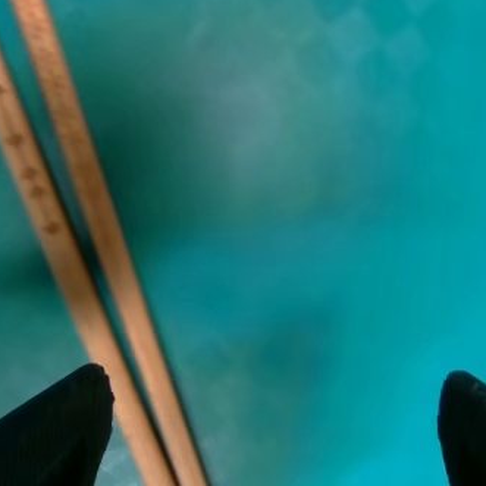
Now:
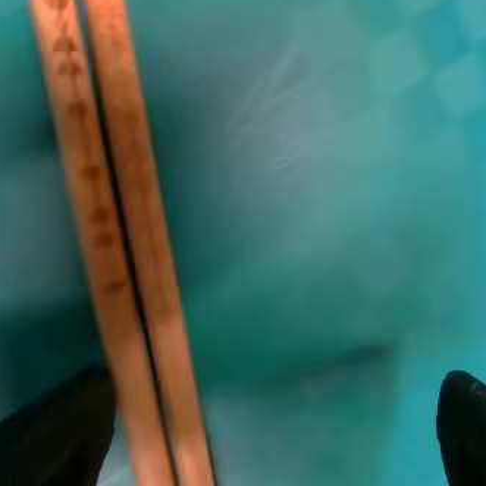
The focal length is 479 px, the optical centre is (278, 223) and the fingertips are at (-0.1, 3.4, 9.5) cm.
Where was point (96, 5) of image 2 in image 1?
out of view
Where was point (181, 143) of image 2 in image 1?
[115, 101]
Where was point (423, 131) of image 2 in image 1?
[324, 73]
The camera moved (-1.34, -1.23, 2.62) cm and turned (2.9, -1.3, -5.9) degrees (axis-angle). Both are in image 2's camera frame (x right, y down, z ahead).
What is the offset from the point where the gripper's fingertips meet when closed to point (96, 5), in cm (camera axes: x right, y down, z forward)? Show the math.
Match in image 1: out of view, so can't triangulate
Depth ≈ 8.7 cm
Right of the camera = (x − centre x) × depth / focal length = (96 − 278) × 8.7 / 479 = -3.3 cm
Down from the camera = (y − centre y) × depth / focal length = (5 − 223) × 8.7 / 479 = -4.0 cm
From the fingertips = (right, down, depth) − fingertips = (-3.3, -4.0, 8.7) − (-0.1, 3.4, 9.5) = (-3.2, -7.4, -0.8) cm
Between the fingers? no
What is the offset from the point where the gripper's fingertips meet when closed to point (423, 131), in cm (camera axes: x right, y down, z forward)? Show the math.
Match in image 1: (324, 73)
Lens distortion: small
Corrected for the turn = (324, 73) rotated by (-2.9, 1.3, 5.9) degrees = (348, 105)
Disparity in x = 348 − 423 = -75 px
Pixels from centre = 348 − 278 = 70 px
Depth = (focal length × move right − pixels from centre × move ahead) / disparity = (479 × (-1.34) − 70 × 2.62) / (-75) = (-641.86 − 183.4) / (-75) = -825.26 / (-75) = 11.0 cm
Right of the camera = (x − centre x) × depth / focal length = (423 − 278) × 11.0 / 479 = 3.3 cm
Down from the camera = (y − centre y) × depth / focal length = (131 − 223) × 11.0 / 479 = -2.1 cm
From the fingertips = (right, down, depth) − fingertips = (3.3, -2.1, 11.0) − (-0.1, 3.4, 9.5) = (3.4, -5.5, 1.5) cm
Between the fingers? no
